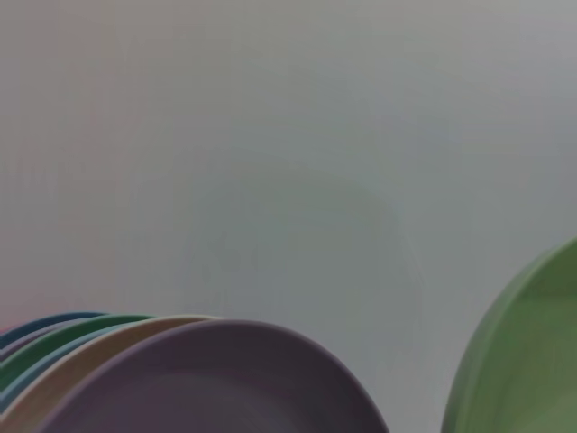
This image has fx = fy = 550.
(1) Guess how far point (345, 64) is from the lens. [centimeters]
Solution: 45.4 cm
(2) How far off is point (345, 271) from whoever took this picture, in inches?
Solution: 17.1 in
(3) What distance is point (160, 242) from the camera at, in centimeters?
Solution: 42.5 cm
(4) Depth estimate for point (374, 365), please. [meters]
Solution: 0.429 m
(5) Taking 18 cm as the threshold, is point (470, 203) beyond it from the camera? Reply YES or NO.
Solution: YES
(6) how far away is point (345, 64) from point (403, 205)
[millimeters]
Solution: 125 mm
